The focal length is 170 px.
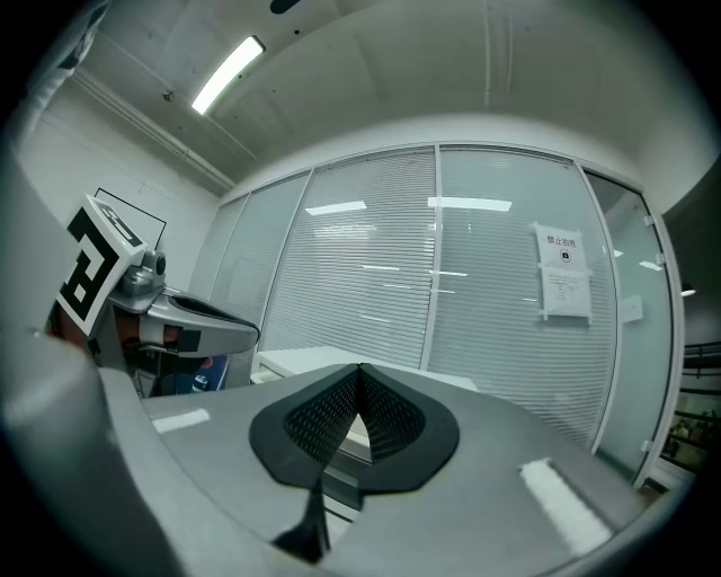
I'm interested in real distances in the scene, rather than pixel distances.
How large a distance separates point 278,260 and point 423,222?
3.321 ft

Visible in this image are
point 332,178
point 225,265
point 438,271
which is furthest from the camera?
point 225,265

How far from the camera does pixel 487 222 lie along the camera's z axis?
729 millimetres

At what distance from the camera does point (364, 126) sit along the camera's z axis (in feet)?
4.44

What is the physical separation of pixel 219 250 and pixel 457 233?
2.46 metres

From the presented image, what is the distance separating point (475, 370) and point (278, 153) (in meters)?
3.06

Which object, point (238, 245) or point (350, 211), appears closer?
point (350, 211)

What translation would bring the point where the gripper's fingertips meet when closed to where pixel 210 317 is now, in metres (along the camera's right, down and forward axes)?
(-0.121, -0.023, 0.008)

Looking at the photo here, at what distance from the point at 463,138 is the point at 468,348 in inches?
54.98

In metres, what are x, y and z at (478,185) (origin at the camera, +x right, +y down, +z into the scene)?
(0.680, -0.564, 0.793)

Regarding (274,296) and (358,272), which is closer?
(358,272)

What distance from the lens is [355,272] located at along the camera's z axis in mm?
937

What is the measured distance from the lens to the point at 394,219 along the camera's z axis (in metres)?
0.94

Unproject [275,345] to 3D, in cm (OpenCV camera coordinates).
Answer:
(-56.1, 41.3, 100.2)

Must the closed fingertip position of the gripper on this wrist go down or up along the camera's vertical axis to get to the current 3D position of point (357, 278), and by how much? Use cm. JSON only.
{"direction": "up", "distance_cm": 7.1}

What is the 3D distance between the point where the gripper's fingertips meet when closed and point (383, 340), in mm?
716

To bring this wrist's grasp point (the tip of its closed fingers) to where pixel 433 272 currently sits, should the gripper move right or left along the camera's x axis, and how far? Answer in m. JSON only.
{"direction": "right", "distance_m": 0.349}

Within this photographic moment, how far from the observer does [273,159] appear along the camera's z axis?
1.94 meters

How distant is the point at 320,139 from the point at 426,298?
206.4cm

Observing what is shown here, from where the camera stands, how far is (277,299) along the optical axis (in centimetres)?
109.8

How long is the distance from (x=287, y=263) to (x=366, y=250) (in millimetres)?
597

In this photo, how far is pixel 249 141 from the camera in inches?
86.28

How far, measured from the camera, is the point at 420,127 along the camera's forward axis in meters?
1.07

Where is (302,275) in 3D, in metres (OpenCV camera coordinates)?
(-0.384, -0.043, 1.072)

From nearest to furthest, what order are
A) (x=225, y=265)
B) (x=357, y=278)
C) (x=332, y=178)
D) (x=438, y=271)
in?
(x=438, y=271)
(x=357, y=278)
(x=332, y=178)
(x=225, y=265)

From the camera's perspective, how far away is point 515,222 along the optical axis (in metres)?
0.67

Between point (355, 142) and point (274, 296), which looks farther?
point (355, 142)
